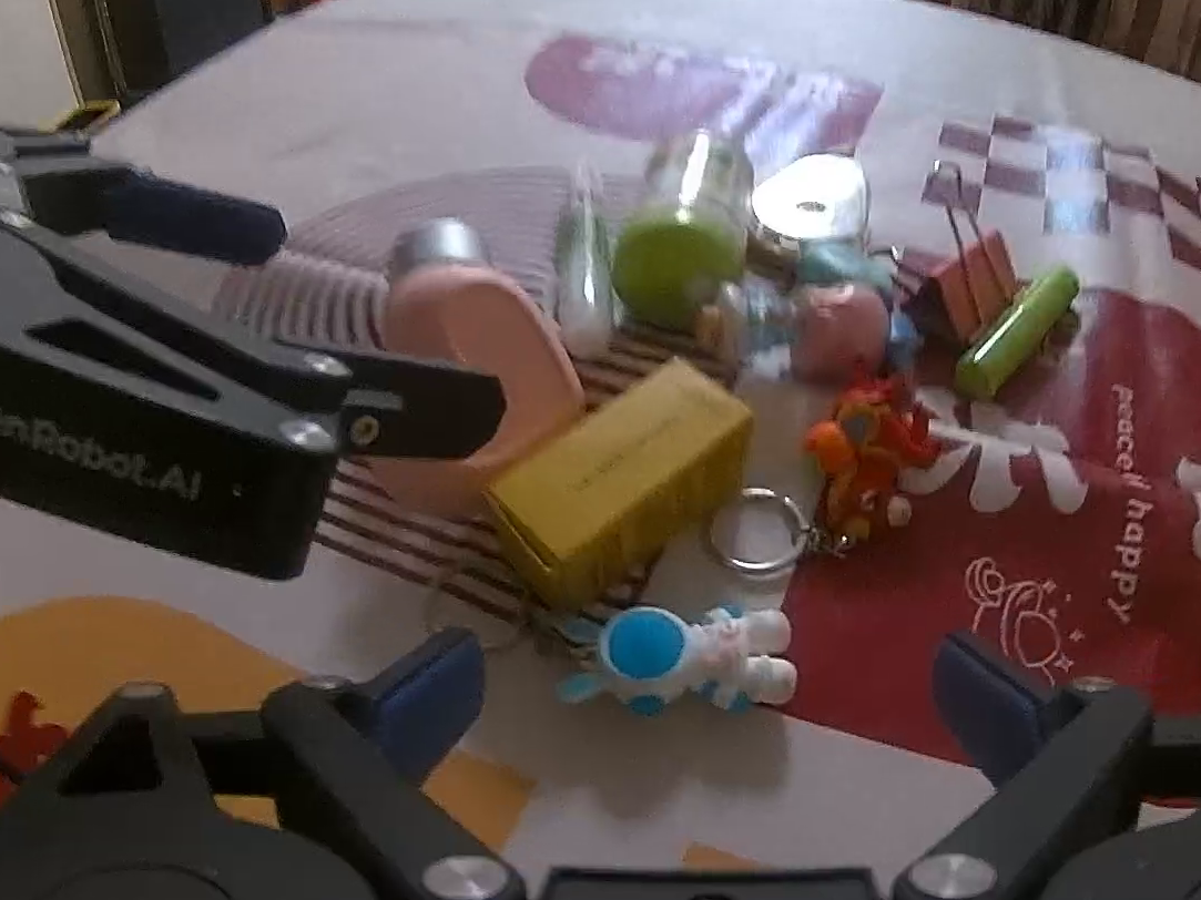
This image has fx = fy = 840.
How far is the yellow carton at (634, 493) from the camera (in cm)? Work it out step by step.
Actual size: about 4.0 cm
Edges: (583, 421), (668, 540)
Size in the image = sqrt((668 - 583)^2 + (540 - 421)^2) = 146 px
Distance = focal length * actual size / size in the image = 840 * 4.0 / 146 = 23.0 cm
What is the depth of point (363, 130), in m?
0.405
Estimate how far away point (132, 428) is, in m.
0.079
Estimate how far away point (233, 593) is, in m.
0.215
